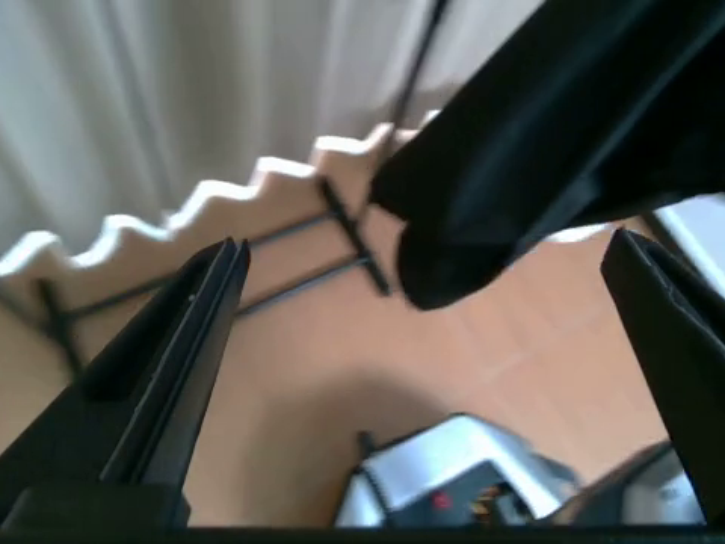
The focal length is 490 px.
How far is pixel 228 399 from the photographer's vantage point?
117.8cm

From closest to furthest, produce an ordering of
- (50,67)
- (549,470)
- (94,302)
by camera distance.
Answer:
(50,67)
(549,470)
(94,302)

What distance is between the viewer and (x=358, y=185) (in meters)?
1.495

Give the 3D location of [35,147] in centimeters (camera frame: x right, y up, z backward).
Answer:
(-59.4, 22.7, -92.2)

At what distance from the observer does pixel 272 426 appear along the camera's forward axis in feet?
3.836

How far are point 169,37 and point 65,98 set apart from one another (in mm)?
213

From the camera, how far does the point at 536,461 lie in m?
1.008

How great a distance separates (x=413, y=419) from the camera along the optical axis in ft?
4.040

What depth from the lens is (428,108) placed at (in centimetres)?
155.2

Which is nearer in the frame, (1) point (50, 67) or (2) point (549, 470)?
(1) point (50, 67)

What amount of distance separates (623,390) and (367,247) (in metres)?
0.840

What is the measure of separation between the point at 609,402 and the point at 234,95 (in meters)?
1.254

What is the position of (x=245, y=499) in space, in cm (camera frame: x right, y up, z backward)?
(-25.6, -49.9, -109.2)

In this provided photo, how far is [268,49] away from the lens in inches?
41.65

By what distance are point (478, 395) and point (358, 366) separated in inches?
12.88

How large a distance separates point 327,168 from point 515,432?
36.16 inches

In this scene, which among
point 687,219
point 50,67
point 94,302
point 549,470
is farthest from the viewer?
point 687,219

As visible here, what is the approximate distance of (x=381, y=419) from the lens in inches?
47.94

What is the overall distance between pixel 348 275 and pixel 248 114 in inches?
19.19

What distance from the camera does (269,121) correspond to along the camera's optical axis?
1.279 meters

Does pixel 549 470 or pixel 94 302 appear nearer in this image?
pixel 549 470

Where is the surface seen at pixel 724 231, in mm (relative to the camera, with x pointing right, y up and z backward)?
(1115, 124, -1450)
